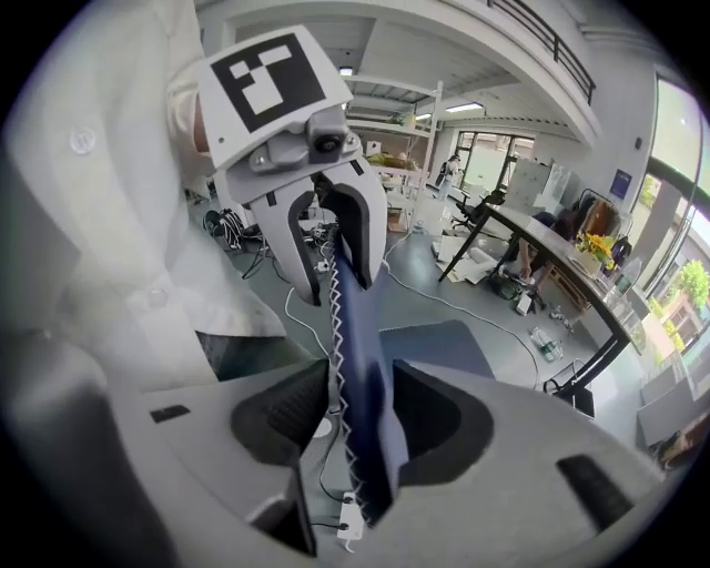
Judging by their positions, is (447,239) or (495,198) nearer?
(447,239)

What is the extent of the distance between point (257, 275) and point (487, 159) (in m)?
6.35

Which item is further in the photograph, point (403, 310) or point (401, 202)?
point (401, 202)

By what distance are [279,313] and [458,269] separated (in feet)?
5.42

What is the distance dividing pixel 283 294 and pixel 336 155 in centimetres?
125.1

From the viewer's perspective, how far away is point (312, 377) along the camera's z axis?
0.09 meters

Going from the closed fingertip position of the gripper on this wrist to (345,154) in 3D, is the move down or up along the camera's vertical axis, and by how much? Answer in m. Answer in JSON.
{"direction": "up", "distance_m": 0.147}

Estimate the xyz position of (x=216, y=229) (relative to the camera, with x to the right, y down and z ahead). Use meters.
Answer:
(-1.510, -0.526, 1.459)

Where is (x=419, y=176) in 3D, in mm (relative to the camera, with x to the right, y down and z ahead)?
(690, -1108, 1614)

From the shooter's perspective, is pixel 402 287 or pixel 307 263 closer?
pixel 307 263

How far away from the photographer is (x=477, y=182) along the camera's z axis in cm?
411.7

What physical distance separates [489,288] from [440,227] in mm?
2014

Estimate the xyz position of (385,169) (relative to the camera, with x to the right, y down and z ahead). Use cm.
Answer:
(29.5, -112.7, 154.6)

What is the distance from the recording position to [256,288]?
123.3 cm

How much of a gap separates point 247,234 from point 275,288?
90.8 centimetres

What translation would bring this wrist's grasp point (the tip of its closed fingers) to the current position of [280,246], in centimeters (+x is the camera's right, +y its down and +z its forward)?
(-5.0, -7.6, 1.0)

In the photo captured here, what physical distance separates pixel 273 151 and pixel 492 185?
19.348 feet

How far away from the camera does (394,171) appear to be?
1.57 meters

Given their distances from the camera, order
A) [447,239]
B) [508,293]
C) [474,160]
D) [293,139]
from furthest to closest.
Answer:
1. [474,160]
2. [447,239]
3. [508,293]
4. [293,139]

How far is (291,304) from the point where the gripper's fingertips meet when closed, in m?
1.14

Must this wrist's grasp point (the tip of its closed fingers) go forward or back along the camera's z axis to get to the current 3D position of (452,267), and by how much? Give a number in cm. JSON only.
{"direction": "forward", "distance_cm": 116.5}

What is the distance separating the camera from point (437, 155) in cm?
546.5

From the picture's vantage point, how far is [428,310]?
3.886 ft

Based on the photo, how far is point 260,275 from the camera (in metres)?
1.34

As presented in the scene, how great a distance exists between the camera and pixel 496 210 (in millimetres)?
820

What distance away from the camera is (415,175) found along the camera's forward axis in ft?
5.31

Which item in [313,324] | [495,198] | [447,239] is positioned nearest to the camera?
[313,324]
